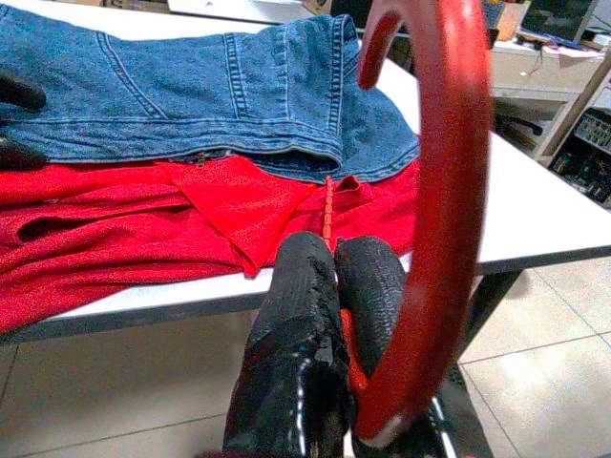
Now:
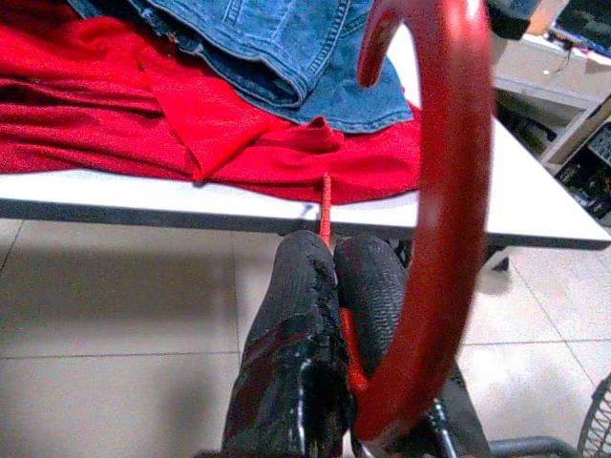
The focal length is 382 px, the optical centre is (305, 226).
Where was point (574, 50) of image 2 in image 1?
[544, 48]
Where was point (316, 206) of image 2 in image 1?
hidden
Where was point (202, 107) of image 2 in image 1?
[230, 190]
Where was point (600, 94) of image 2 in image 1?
[578, 85]
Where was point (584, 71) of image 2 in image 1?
[559, 66]
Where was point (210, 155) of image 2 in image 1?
[255, 242]
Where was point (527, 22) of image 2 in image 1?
[496, 30]
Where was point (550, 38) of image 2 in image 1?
[519, 41]
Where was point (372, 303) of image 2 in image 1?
on the gripper
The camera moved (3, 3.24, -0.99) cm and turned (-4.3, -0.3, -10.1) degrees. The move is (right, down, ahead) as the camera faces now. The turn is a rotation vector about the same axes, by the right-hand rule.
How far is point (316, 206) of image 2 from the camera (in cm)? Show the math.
In image 1: hidden, so can't triangulate
Depth by eye: about 25.3 cm
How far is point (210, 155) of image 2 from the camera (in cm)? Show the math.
In image 1: (255, 242)
Lens distortion: small
Without the rotation = (255, 242) rotated by (4.3, 0.3, 10.1) degrees = (257, 205)
Disparity in y = 205 - 155 = 50 px
Pixels from centre = 205 - 226 = -21 px
Depth = (focal length * move down - pixels from centre * move ahead) / disparity = (382 * 3.24 - (-21) * (-0.99)) / 50 = (1237.68 - 20.79) / 50 = 1216.89 / 50 = 24.3 cm
